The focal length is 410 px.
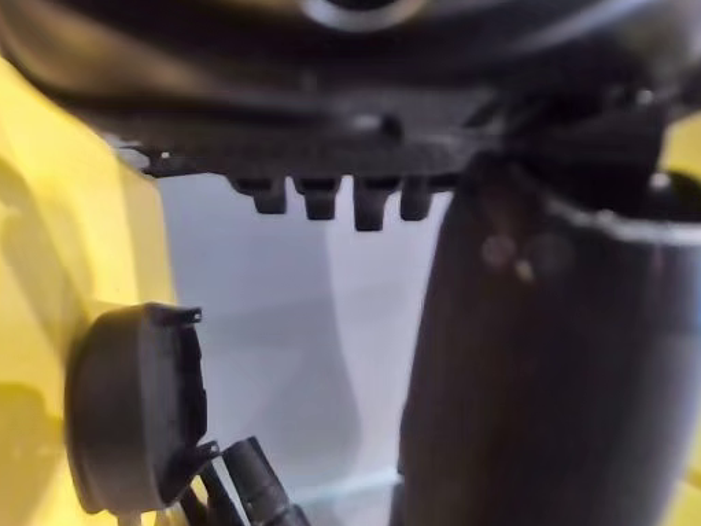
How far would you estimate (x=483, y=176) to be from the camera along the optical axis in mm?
55

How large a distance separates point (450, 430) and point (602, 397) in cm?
2.1

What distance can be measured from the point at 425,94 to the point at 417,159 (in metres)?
0.017

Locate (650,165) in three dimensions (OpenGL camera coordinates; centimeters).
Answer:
(3.8, 1.2, -5.3)

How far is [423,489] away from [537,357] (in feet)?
0.105

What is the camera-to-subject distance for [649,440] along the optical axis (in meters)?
0.047

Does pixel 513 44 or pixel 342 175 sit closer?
pixel 513 44

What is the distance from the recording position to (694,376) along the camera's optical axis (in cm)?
4.5

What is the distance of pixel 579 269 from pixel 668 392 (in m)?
0.016

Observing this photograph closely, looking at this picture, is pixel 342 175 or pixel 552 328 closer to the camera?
pixel 552 328

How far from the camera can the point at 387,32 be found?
0.147 ft

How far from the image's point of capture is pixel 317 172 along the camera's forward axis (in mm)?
73

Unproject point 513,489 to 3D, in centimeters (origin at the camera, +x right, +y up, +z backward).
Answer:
(2.1, -2.9, -5.4)

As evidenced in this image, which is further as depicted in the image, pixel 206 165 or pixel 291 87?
pixel 206 165

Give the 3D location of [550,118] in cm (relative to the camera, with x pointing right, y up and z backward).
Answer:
(2.6, 1.8, -5.4)

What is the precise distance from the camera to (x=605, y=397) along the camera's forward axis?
0.047m

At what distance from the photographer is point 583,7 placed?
4.3 cm

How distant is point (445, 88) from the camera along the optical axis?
1.95 inches

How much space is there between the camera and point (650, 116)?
0.052 metres

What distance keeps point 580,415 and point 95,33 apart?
0.224ft
